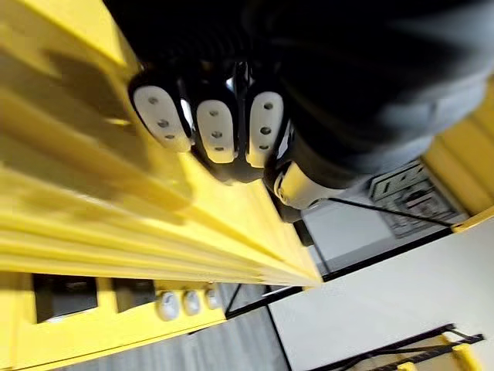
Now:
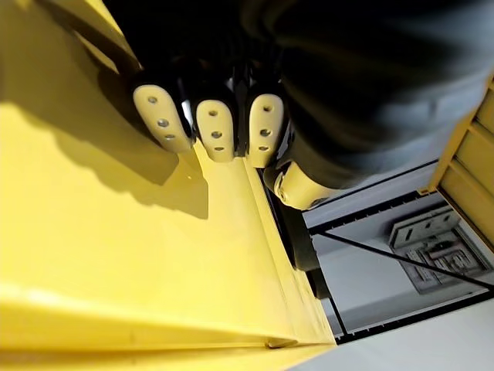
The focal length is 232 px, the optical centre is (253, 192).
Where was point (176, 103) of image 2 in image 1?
on the gripper
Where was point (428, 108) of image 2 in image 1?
on the gripper
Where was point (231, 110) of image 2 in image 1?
on the gripper
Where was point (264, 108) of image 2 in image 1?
moved
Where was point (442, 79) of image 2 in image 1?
on the gripper
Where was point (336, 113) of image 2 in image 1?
on the gripper
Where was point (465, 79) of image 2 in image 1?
on the gripper
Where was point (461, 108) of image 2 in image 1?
on the gripper
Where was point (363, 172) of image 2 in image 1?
on the gripper
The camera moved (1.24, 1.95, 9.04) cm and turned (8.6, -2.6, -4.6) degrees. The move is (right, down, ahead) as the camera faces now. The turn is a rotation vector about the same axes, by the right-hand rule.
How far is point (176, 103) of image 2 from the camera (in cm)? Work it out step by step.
Match in image 1: it moves with the camera, so can't triangulate
Estimated depth ≈ 8.5 cm
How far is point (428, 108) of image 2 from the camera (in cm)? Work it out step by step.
Match in image 1: it moves with the camera, so can't triangulate
Estimated depth ≈ 6.0 cm
